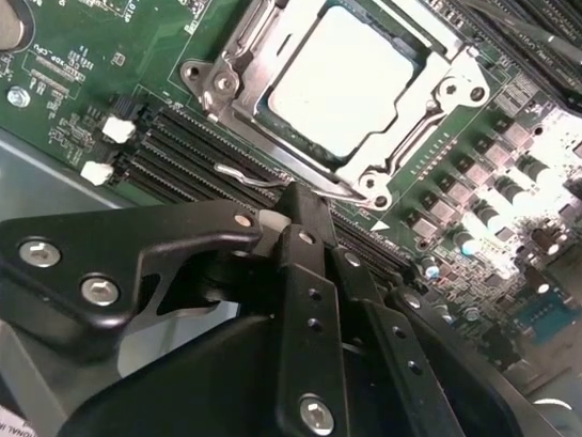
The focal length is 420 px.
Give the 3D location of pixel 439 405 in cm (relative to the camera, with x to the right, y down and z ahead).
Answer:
(2.7, 3.4, 7.6)

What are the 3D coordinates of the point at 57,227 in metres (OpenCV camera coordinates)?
(-0.043, 0.002, 0.076)

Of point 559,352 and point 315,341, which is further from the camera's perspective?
point 559,352

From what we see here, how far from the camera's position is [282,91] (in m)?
0.159

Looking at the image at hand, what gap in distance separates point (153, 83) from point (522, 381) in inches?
8.71

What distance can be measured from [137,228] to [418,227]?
135 millimetres

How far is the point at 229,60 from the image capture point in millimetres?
156

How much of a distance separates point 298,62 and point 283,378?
0.121 meters

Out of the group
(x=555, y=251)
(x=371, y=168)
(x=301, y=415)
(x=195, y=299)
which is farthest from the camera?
(x=555, y=251)

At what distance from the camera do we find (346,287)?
10.9cm

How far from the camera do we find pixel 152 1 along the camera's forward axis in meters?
0.151

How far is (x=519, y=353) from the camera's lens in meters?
0.212

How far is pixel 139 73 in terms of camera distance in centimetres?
16.2

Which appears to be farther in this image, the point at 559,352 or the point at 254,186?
the point at 559,352

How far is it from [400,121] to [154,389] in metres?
0.139

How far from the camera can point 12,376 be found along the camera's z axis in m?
0.066

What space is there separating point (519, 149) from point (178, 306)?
0.509 feet

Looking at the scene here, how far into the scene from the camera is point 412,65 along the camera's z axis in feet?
0.519

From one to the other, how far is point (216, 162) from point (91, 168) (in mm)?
49

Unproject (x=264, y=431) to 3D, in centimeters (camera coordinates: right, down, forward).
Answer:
(-0.4, 3.1, 6.1)

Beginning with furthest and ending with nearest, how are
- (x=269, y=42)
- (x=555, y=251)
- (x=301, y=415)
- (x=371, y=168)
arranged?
(x=555, y=251), (x=371, y=168), (x=269, y=42), (x=301, y=415)

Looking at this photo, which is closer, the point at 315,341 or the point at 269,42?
the point at 315,341

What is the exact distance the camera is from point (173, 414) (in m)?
0.060
